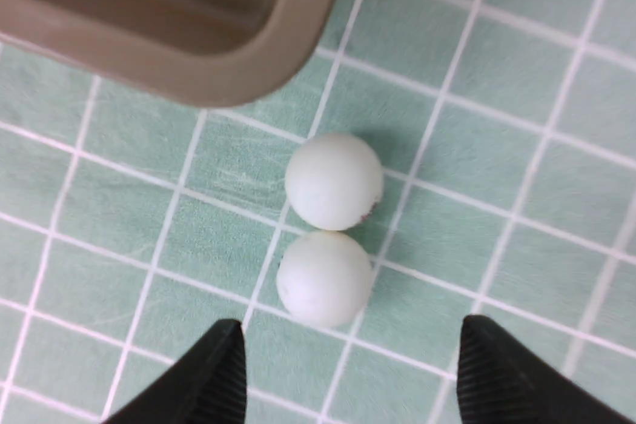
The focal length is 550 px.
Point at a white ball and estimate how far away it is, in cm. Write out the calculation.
Pixel: (334, 176)
Edges: (299, 216), (369, 146)
Span in the image = sqrt((369 - 299)^2 + (216 - 146)^2) = 99 px
True span: about 4.0 cm
Distance from the camera = focal length * true span / span in the image = 550 * 4.0 / 99 = 22.2 cm
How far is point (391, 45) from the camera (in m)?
0.247
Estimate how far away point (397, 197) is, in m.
0.254
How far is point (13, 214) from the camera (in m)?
0.259
